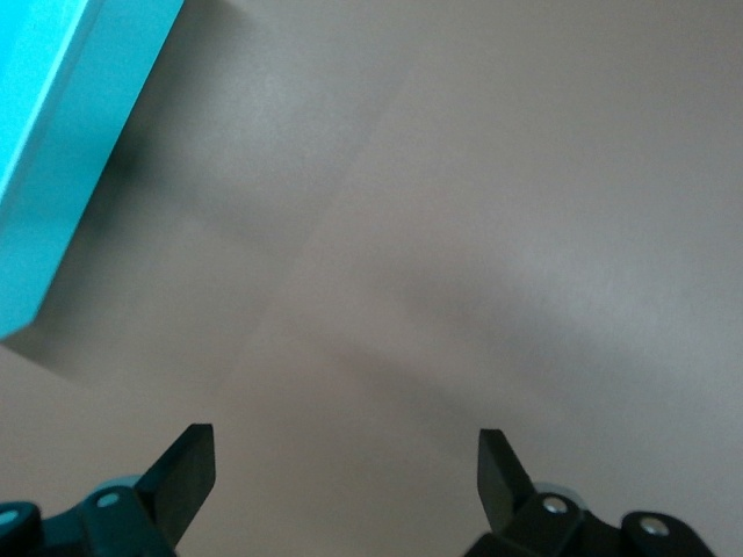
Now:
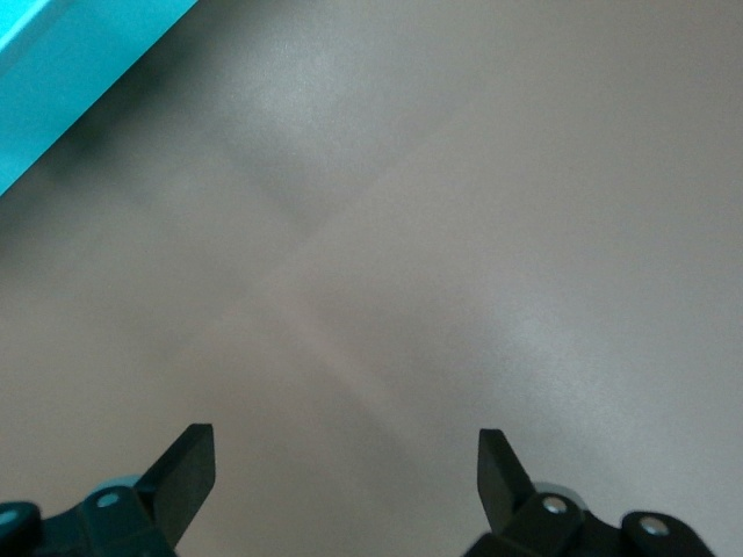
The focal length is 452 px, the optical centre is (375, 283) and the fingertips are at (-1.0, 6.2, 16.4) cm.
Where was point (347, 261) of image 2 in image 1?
[348, 248]
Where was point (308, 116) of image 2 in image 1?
[274, 134]
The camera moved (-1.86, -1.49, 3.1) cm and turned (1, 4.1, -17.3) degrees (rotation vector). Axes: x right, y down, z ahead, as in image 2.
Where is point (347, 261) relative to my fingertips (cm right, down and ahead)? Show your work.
Match in image 1: (348, 248)
Lens distortion: small
With the camera's turn undone = (348, 248) rotated by (-1, -4.1, 17.3) degrees = (326, 244)
Disparity in x = 326 - 347 = -21 px
Pixels from centre = 326 - 375 = -49 px
Depth = (focal length * move right - pixels from centre * move ahead) / disparity = (452 * (-1.86) - (-49) * 3.1) / (-21) = (-840.72 - (-151.9)) / (-21) = -688.82 / (-21) = 32.8 cm
Right of the camera = (x - centre x) * depth / focal length = (347 - 375) * 32.8 / 452 = -2.0 cm
Down from the camera = (y - centre y) * depth / focal length = (261 - 283) * 32.8 / 452 = -1.6 cm
Offset = (right, down, depth) - fingertips = (-2.0, -1.6, 32.8) - (-1.0, 6.2, 16.4) = (-1.0, -7.8, 16.4) cm
Between the fingers? no
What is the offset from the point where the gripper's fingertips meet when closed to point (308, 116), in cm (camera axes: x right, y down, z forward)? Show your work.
Match in image 1: (274, 134)
Lens distortion: small
With the camera's turn undone = (274, 134) rotated by (-1, -4.1, 17.3) degrees = (289, 112)
Disparity in x = 289 - 308 = -19 px
Pixels from centre = 289 - 375 = -86 px
Depth = (focal length * move right - pixels from centre * move ahead) / disparity = (452 * (-1.86) - (-86) * 3.1) / (-19) = (-840.72 - (-266.6)) / (-19) = -574.12 / (-19) = 30.2 cm
Right of the camera = (x - centre x) * depth / focal length = (308 - 375) * 30.2 / 452 = -4.5 cm
Down from the camera = (y - centre y) * depth / focal length = (116 - 283) * 30.2 / 452 = -11.2 cm
Offset = (right, down, depth) - fingertips = (-4.5, -11.2, 30.2) - (-1.0, 6.2, 16.4) = (-3.5, -17.4, 13.8) cm
Between the fingers? no
